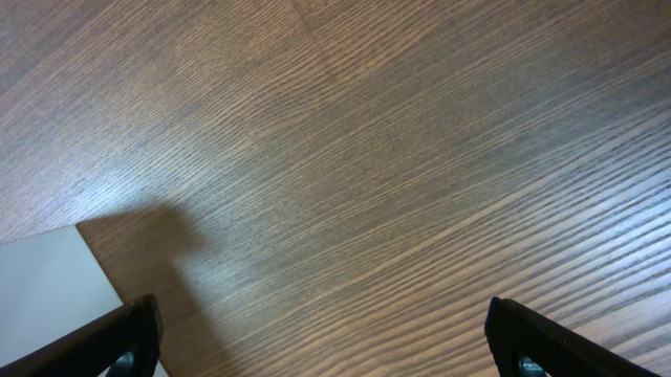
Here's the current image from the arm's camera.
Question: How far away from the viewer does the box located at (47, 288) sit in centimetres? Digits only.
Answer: 23.7

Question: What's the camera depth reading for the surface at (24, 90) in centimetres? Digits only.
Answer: 27.3

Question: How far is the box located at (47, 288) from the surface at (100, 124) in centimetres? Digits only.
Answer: 12.6

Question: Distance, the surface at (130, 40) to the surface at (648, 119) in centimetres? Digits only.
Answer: 36.0

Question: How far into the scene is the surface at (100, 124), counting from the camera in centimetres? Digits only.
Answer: 26.7

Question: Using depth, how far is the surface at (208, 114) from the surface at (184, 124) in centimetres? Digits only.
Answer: 2.1

